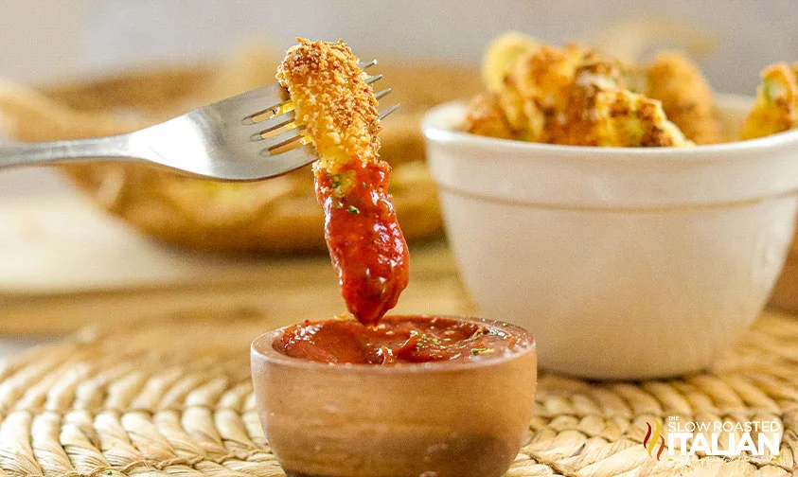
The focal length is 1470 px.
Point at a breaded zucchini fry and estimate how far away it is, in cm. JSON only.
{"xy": [347, 175], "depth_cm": 40.9}
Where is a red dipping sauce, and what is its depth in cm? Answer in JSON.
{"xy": [395, 341], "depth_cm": 41.9}
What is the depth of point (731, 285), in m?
0.495
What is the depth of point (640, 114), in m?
0.481
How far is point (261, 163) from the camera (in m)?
0.441
